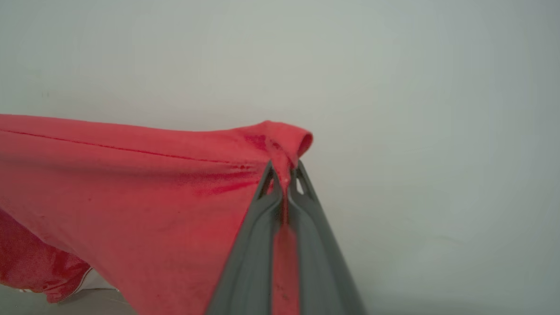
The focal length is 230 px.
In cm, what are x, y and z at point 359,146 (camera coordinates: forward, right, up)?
(26.1, 9.0, 1.3)

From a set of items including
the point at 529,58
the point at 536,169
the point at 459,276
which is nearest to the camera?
the point at 529,58

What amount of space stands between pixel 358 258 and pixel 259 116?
267 mm

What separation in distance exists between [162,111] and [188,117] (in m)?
0.034

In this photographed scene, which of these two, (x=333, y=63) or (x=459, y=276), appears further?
(x=459, y=276)

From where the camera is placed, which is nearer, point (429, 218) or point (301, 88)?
point (301, 88)

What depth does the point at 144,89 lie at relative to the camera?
0.892ft

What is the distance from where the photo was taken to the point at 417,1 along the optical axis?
20.0 cm

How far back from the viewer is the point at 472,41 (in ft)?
0.645

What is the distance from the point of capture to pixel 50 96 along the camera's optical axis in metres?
0.303

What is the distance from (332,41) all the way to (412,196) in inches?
8.12

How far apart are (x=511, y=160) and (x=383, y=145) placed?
0.137 meters

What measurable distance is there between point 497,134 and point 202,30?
0.323 m

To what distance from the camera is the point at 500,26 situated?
19.6 centimetres

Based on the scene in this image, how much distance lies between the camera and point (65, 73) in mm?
281

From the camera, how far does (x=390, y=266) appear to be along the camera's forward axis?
1.153 feet

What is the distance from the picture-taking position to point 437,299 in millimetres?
374

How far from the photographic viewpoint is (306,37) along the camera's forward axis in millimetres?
217

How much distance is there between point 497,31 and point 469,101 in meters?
0.066

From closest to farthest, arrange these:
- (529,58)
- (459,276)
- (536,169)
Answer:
(529,58) → (536,169) → (459,276)

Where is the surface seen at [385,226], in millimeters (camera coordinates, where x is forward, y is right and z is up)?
(313, 144, -94)

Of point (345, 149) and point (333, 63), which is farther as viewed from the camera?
point (345, 149)

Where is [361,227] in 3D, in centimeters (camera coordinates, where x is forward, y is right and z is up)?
(32.1, 11.4, -9.8)
